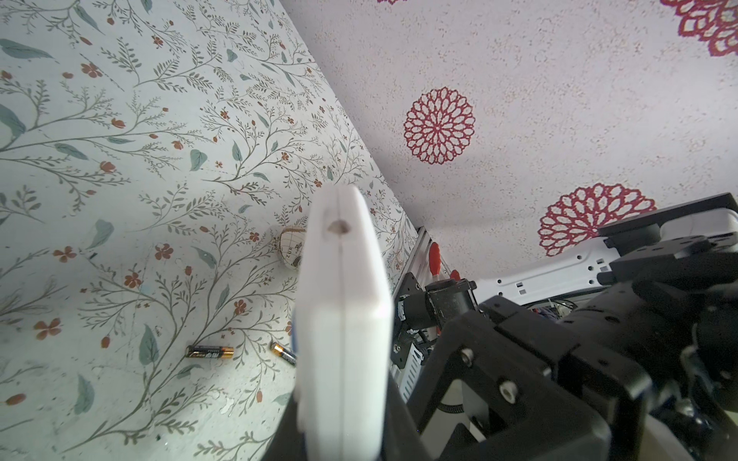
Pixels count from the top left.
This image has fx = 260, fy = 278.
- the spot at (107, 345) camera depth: 8.3in.
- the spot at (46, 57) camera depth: 9.9in.
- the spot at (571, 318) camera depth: 6.1in.
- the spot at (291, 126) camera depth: 19.4in.
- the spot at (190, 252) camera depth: 11.2in.
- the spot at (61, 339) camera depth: 7.7in.
